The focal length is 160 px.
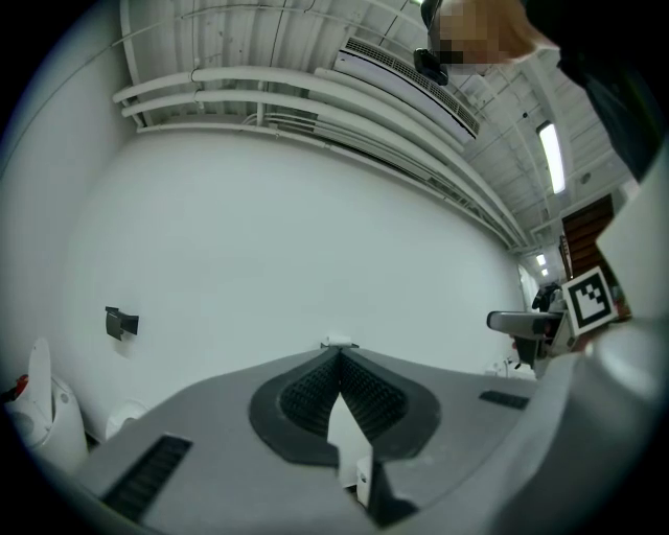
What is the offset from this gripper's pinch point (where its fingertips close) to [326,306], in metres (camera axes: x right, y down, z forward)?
(-0.049, 0.145, 0.661)

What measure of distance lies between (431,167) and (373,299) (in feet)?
4.259

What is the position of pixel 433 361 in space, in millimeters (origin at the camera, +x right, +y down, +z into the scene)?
(697, 668, 914)

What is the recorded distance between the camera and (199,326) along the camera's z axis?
54.1cm

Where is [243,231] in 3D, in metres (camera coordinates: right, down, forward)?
(-0.472, -0.184, 0.735)

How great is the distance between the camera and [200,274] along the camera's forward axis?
1.984 feet

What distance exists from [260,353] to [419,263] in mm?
1149

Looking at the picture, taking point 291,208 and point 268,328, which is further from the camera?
point 291,208

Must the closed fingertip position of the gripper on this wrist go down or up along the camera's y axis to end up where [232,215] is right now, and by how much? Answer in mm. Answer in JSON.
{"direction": "up", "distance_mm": 329}

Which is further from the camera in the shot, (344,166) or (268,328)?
(344,166)

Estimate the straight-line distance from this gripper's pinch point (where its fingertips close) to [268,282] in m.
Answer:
0.680

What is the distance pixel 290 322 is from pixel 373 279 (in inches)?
20.58

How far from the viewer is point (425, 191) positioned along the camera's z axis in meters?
1.443

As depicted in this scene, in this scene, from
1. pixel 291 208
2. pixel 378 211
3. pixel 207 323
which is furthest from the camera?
pixel 378 211

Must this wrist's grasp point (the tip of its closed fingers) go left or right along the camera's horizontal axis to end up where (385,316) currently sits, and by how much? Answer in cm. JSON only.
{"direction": "right", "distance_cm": 28.5}

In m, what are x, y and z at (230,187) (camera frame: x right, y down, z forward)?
(-0.615, -0.470, 0.774)

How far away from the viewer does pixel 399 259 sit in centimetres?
103.3

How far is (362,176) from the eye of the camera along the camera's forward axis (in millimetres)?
1159

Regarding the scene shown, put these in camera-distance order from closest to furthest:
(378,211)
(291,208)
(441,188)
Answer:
(291,208)
(378,211)
(441,188)

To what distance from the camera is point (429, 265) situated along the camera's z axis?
3.700 ft

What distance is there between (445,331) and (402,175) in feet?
4.436

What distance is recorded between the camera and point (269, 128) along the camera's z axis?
2.894 ft

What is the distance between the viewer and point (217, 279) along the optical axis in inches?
24.81

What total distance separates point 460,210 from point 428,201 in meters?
0.695

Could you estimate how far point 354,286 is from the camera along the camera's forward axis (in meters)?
0.857

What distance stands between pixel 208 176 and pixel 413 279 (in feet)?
4.950
